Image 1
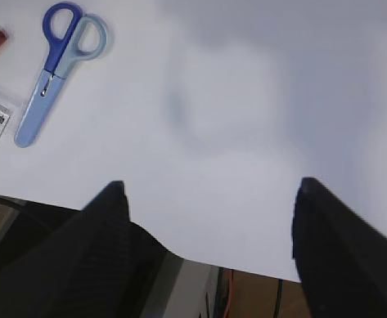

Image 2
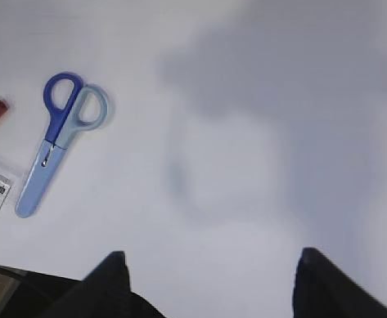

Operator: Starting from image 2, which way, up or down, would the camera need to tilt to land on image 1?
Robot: down
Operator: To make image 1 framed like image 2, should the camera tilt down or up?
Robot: up
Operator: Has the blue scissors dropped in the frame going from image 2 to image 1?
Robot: no
